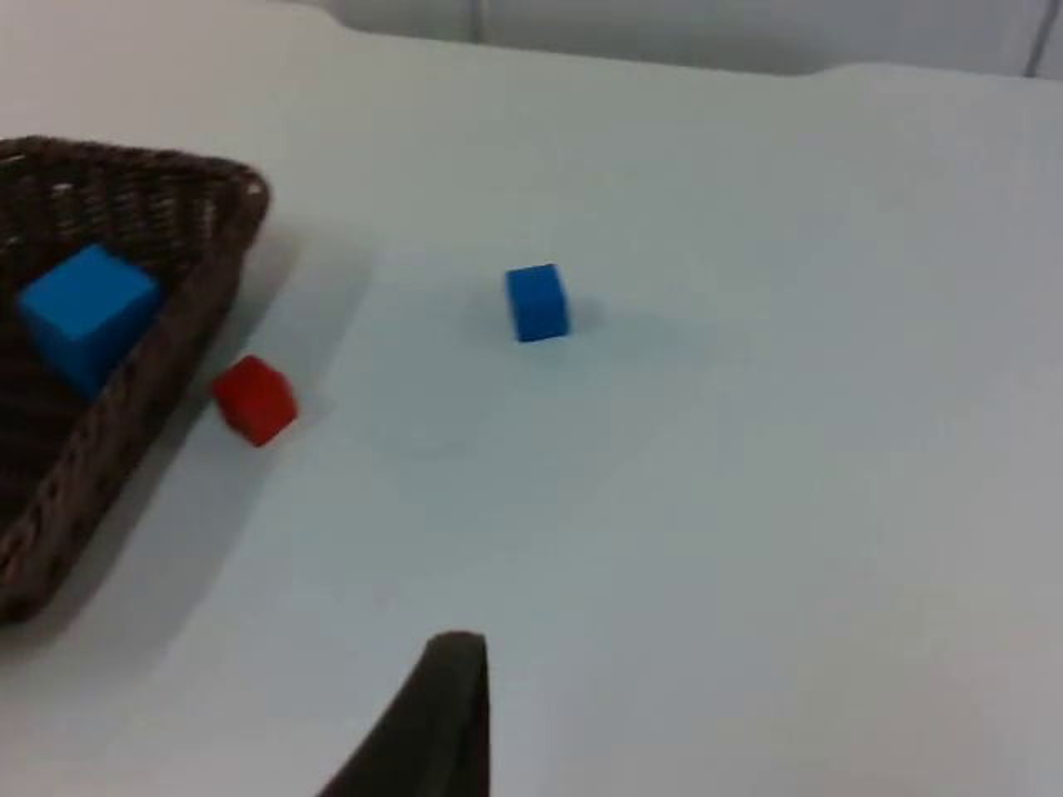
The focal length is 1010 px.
- Horizontally in the camera view, the space between the red block at (254, 400) and the small blue block at (535, 303) lies on which side of the small blue block at (535, 303), left or right?
= left
- Listing the red block at (254, 400) and the small blue block at (535, 303) by position from left to right, someone accidentally reversed the order. Which ended up first, the small blue block at (535, 303) or the red block at (254, 400)?
= the small blue block
